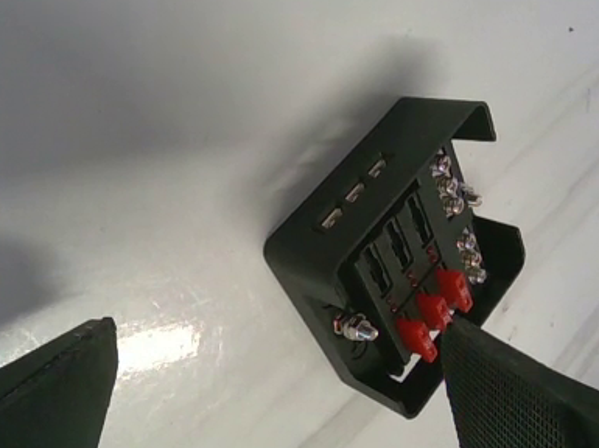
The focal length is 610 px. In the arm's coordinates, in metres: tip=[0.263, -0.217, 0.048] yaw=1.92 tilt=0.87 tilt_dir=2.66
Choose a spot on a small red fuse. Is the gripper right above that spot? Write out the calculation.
Small red fuse: at (414, 332)
Where the gripper would land: (167, 280)
Gap right in the picture ≈ 0.076 m
Gap up in the picture ≈ -0.030 m
Picture right, in the arm's axes = (cos(yaw), sin(yaw)) = (cos(1.92), sin(1.92)) = (-0.342, 0.940)
Picture up, in the arm's axes = (-sin(yaw), cos(yaw)) = (-0.940, -0.342)
Move = gap right × picture right + gap up × picture up = 0.076 × (-0.342, 0.940) + (-0.030) × (-0.940, -0.342) = (0.002, 0.082) m
Target = tip + move = (0.263, -0.217) + (0.002, 0.082) = (0.265, -0.135) m
Distance to move = √(0.002² + 0.082²) = 0.082 m
Lined up (within 0.02 m)? 0.082 ≥ 0.02, so no
